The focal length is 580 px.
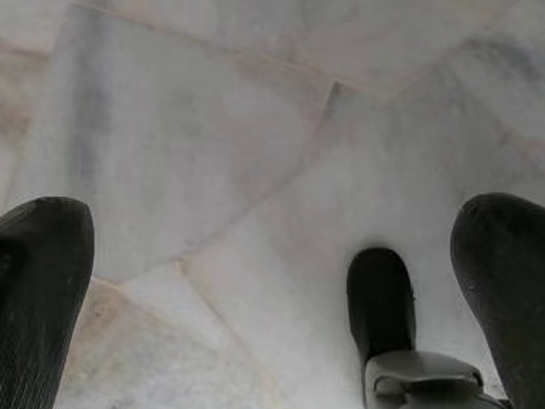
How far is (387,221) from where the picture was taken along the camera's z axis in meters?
0.679

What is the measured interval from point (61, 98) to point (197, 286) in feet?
0.955

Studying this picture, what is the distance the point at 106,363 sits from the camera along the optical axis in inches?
27.44

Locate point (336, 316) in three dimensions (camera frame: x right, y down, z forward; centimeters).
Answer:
(7.2, 12.9, 68.1)

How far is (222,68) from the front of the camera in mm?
694

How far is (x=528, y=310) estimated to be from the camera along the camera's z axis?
83mm

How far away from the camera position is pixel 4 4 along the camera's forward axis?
0.720m

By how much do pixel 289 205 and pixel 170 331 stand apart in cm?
20.7

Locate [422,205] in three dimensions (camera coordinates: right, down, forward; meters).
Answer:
(0.171, 0.001, 0.677)

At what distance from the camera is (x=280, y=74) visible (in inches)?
27.13

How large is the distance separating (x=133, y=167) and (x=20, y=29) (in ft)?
0.782

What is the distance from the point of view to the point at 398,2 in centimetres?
68.3

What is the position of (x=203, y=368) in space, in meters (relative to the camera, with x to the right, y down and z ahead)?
(-0.083, 0.194, 0.689)

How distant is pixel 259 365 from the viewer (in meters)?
0.685

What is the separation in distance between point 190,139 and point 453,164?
0.309m

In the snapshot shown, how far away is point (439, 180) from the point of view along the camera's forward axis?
0.677m

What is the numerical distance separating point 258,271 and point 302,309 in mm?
67

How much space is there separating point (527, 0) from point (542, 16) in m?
0.025
